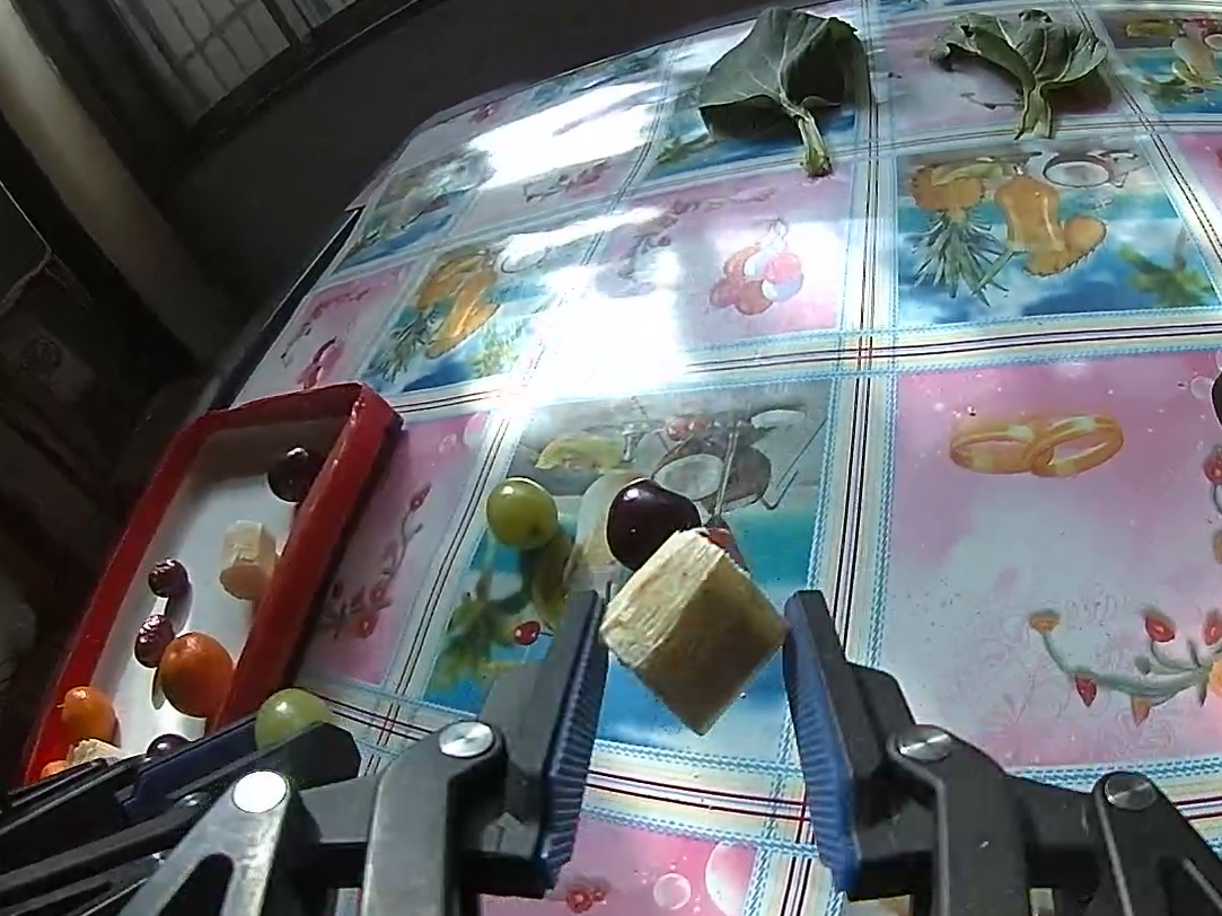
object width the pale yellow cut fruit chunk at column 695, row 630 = 0.03 m.
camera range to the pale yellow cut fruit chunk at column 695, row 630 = 0.11 m.
